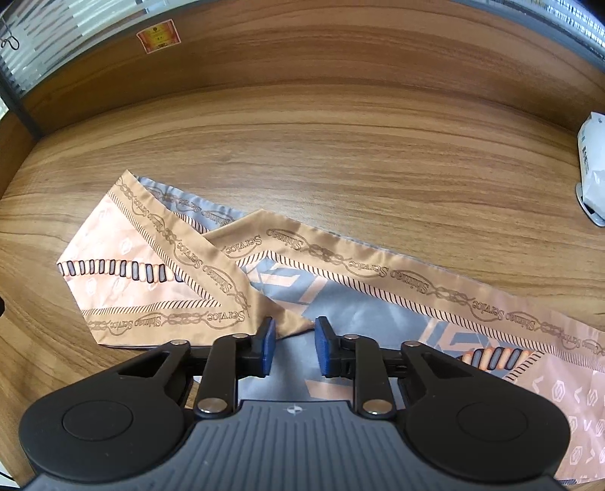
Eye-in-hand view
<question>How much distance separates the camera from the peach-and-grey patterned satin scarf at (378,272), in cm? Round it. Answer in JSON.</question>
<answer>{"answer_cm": 18}</answer>
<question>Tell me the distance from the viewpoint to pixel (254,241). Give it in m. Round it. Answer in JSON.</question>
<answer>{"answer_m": 0.21}</answer>
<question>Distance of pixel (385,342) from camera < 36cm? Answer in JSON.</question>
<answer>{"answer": true}</answer>
